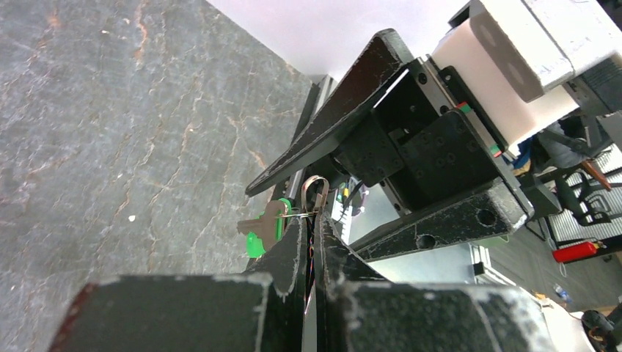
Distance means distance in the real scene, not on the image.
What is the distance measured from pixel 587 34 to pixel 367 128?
0.358ft

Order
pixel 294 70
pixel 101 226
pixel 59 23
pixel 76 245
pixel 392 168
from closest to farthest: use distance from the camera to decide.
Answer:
pixel 392 168 < pixel 76 245 < pixel 101 226 < pixel 59 23 < pixel 294 70

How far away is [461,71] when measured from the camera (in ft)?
0.488

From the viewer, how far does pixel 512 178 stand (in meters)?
0.144

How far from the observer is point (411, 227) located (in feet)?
0.532

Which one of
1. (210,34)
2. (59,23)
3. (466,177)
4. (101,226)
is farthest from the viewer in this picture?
(210,34)

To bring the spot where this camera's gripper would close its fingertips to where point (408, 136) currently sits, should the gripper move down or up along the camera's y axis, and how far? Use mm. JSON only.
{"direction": "up", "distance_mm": 42}

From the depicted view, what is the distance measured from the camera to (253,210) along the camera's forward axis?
18.30 inches

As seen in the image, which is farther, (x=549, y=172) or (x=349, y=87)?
(x=549, y=172)

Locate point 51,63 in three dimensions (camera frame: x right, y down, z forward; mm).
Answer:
(-327, -140, 387)

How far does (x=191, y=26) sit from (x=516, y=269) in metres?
3.163

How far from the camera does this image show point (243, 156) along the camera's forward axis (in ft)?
1.641

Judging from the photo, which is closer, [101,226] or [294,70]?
[101,226]

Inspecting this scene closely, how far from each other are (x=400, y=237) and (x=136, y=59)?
47.6cm

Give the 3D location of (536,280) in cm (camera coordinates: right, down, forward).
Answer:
(204.7, 96.5, 291.0)

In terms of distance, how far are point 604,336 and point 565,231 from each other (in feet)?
12.096

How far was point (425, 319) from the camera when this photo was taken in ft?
0.100

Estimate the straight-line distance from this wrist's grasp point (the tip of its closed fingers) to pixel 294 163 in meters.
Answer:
0.043

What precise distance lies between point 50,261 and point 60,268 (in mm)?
11

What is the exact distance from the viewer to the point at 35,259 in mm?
295

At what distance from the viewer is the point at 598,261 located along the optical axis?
3.840 m

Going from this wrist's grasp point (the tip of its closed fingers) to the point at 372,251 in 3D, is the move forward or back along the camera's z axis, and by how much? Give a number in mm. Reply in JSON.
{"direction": "forward", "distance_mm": 22}

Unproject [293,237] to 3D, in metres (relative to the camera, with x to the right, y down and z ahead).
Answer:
(-0.008, 0.020, 0.105)

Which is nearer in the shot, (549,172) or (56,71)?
(56,71)

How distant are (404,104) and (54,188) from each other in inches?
14.24

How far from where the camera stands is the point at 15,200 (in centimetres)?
30.6

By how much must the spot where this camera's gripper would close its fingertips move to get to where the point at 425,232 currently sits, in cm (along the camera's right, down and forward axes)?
(5.7, 1.0, 1.0)
